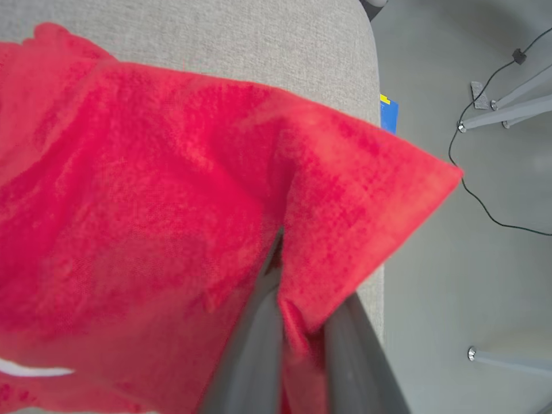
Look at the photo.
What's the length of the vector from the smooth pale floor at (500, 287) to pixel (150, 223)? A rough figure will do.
~135 cm
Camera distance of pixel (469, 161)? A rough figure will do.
~108 cm
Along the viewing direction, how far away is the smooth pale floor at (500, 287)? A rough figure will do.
~105 cm
